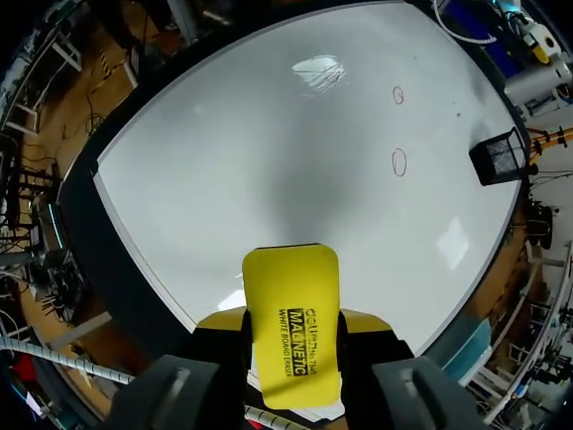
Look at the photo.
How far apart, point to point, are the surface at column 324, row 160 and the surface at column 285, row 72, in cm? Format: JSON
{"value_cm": 14}
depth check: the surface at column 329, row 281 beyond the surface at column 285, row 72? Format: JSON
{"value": false}
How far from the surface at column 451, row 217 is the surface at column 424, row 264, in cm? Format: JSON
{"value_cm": 9}
